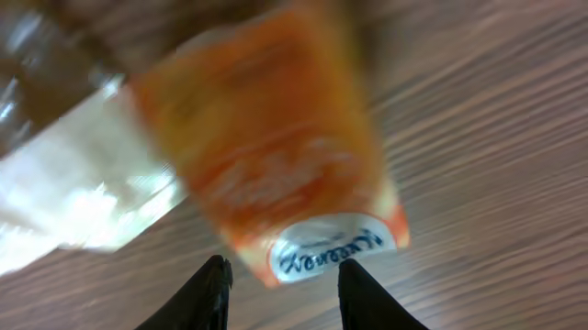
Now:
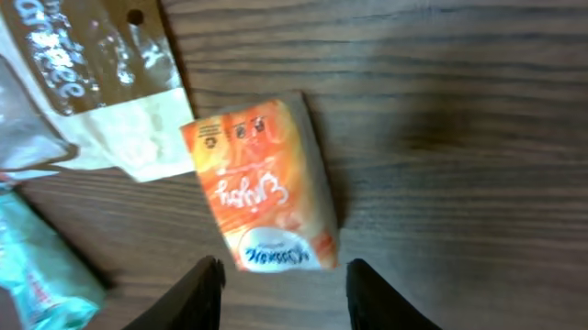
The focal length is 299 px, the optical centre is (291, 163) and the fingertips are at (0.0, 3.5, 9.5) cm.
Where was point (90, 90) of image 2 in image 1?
out of view
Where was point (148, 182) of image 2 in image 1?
[125, 243]
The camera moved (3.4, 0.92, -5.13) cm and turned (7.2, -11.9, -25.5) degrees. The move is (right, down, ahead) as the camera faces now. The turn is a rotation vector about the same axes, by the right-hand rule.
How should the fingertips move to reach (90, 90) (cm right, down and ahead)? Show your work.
Match in image 1: out of view, so can't triangulate
Estimated depth ≈ 14.5 cm
Right of the camera ≈ -9.9 cm
Down from the camera ≈ -3.6 cm
From the fingertips = (right, down, depth) - fingertips = (-9.9, -3.6, 14.5) - (0.0, 3.5, 9.5) = (-9.9, -7.1, 5.0) cm
Would the fingertips close on that exact spot? no
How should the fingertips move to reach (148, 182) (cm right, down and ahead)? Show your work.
Match in image 1: (125, 243)
Lens distortion: small
With the camera's turn undone = (125, 243) rotated by (-7.2, 11.9, 25.5) degrees = (170, 212)
Parallax in y = 212 - 182 = 30 px
Pixels from centre = 212 - 163 = 49 px
Depth = (focal length · move down - pixels from centre · move ahead) / parallax = (299 · 0.92 - 49 · (-5.13)) / 30 = (275.08 - (-251.37)) / 30 = 526.45 / 30 = 17.5 cm
Right of the camera = (x - centre x) · depth / focal length = (148 - 291) · 17.5 / 299 = -8.4 cm
Down from the camera = (y - centre y) · depth / focal length = (182 - 163) · 17.5 / 299 = 1.1 cm
From the fingertips = (right, down, depth) - fingertips = (-8.4, 1.1, 17.5) - (0.0, 3.5, 9.5) = (-8.4, -2.4, 8.0) cm
Would the fingertips close on that exact spot? no
